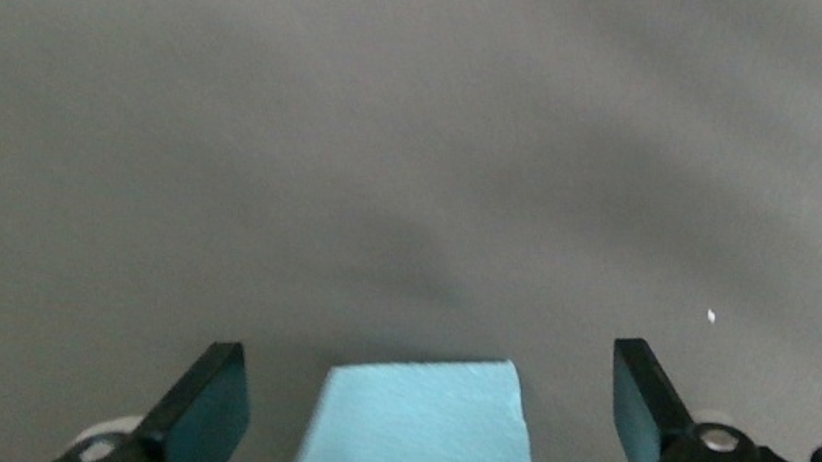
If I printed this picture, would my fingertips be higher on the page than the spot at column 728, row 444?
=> Yes.
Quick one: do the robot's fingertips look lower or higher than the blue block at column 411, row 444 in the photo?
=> In the photo, the robot's fingertips appear higher than the blue block at column 411, row 444.
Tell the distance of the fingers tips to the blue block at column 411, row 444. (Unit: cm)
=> Distance is 2 cm.
